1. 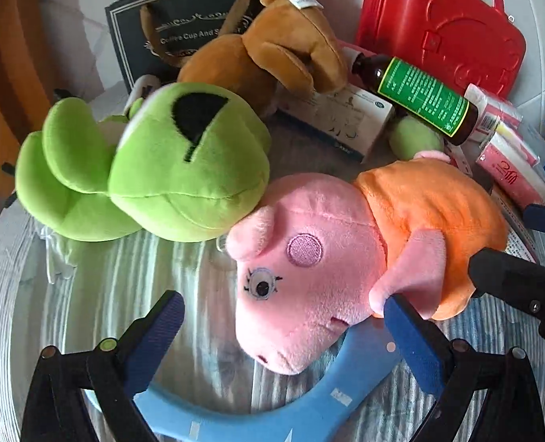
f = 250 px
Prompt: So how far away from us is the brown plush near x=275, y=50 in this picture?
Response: around 6.2 inches

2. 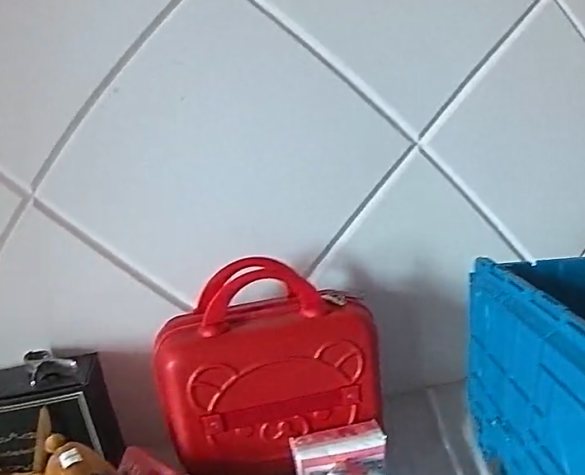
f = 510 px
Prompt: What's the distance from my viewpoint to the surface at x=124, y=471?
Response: around 22.7 inches

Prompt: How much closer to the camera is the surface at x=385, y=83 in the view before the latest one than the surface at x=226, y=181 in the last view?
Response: 21.3 inches

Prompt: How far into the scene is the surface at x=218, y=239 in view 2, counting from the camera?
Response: around 28.6 inches

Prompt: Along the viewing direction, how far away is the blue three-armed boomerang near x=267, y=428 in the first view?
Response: around 4.1 inches

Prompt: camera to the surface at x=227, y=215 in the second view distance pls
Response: around 28.5 inches

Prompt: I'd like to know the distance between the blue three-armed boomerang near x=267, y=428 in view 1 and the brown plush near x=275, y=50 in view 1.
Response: around 10.3 inches

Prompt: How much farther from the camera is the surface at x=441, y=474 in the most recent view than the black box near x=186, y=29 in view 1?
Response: 14.4 inches

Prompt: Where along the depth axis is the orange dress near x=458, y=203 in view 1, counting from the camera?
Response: around 4.0 inches

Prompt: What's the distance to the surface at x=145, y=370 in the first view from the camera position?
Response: around 2.6 inches

